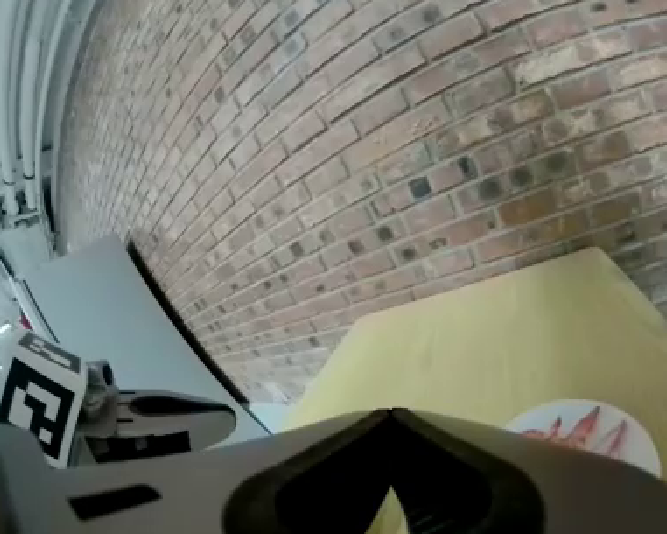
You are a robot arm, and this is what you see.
am i right that the spot at x=144, y=249 is further from camera than the shrimp plate seen at x=583, y=435
Yes.
am i right that the spot at x=286, y=91 is further from camera than the spot at x=599, y=363
Yes.
am i right that the spot at x=340, y=412 is further from camera than the spot at x=275, y=104
No.
am i right that the spot at x=273, y=202 is further from camera than the spot at x=606, y=296
Yes.
